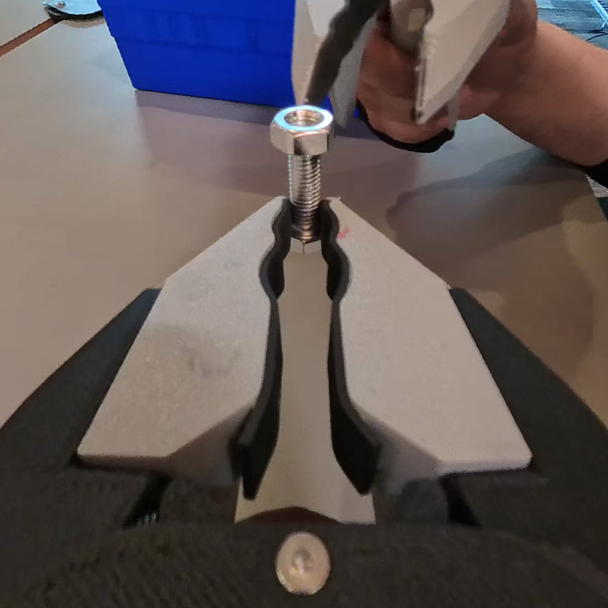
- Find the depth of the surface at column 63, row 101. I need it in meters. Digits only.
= 0.410
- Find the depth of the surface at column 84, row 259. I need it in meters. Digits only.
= 0.279
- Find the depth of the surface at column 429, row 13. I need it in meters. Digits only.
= 0.135
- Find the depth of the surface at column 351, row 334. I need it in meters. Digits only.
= 0.086
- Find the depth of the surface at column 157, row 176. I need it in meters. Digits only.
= 0.334
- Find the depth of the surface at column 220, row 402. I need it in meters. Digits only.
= 0.075
